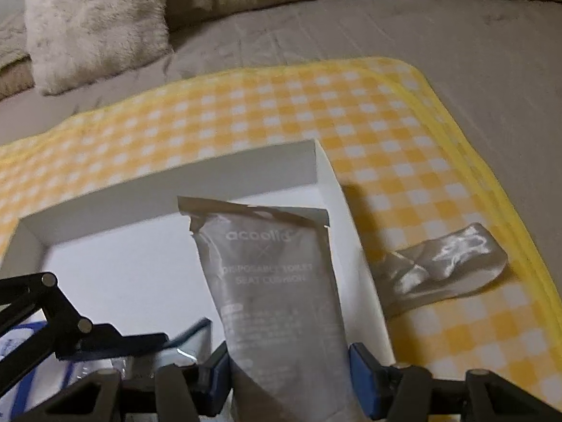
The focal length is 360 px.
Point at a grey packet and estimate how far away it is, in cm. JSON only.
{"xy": [279, 307], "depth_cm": 12.8}
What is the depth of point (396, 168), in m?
0.328
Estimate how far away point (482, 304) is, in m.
0.237
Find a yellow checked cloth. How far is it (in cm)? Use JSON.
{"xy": [288, 105], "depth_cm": 40.7}
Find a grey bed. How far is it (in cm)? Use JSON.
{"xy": [529, 81], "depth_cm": 41.2}
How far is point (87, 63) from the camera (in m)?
0.527
